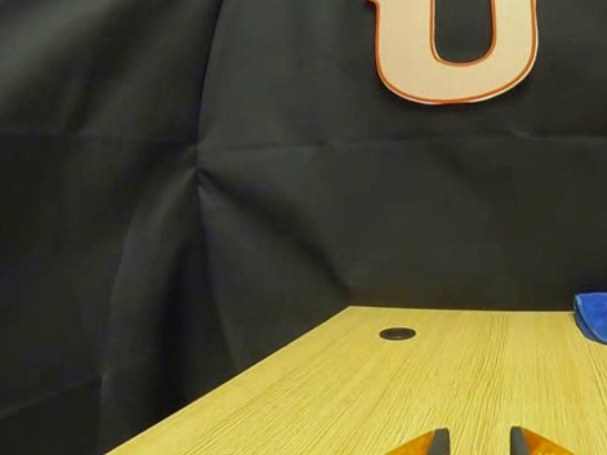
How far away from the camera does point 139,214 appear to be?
0.64m

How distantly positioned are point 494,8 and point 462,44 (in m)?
0.10

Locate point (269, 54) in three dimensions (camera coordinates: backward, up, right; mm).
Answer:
(-727, 362, -92)

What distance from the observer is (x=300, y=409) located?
0.39 meters

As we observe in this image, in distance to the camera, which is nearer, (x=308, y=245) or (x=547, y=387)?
(x=547, y=387)

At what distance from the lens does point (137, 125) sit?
0.62 m

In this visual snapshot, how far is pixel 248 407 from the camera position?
1.285 ft

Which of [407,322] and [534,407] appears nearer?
[534,407]

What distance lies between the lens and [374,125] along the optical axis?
0.68 meters

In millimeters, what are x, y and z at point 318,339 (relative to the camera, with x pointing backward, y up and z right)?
(-607, -189, 16)

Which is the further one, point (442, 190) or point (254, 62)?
point (254, 62)

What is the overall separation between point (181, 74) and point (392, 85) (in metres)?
0.38

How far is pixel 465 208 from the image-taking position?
63.6 centimetres

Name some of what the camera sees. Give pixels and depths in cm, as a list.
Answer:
- light wood-grain table (318,409): 38.3 cm

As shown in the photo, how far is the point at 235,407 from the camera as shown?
0.39 m

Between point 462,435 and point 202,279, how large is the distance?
1.859 feet

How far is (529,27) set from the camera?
0.53 meters

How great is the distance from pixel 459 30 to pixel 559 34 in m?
0.17
